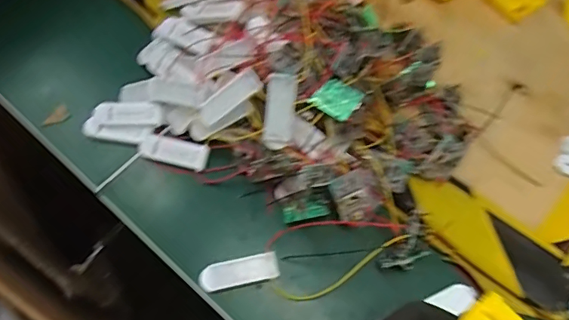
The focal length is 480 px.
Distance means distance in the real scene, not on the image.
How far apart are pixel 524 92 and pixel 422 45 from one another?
0.106 meters

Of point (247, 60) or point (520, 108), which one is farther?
point (520, 108)

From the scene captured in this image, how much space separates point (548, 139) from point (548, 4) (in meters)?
0.146

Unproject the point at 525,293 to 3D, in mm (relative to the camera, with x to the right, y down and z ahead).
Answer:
(181, 101, 362)

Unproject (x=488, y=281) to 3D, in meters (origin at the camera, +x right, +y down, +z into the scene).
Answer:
(0.158, 0.094, 0.373)

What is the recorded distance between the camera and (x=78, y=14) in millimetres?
493

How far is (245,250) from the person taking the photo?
38.6 cm

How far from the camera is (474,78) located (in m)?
0.442

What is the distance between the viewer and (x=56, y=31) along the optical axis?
49.0cm

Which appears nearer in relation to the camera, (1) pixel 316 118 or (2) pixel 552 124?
(1) pixel 316 118

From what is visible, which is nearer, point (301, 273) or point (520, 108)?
point (301, 273)

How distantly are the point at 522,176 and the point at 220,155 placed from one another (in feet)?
0.836

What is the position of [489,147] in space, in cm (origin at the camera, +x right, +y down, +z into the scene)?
(17.5, -1.1, 41.2)

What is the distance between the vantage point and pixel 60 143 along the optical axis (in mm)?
451

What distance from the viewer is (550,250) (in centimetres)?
37.6

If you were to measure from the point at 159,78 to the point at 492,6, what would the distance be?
326 mm

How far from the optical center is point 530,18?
0.466m

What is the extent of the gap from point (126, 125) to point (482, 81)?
32.3 cm

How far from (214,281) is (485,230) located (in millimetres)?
216

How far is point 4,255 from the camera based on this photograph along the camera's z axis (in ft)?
3.278

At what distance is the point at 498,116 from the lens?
1.394 ft
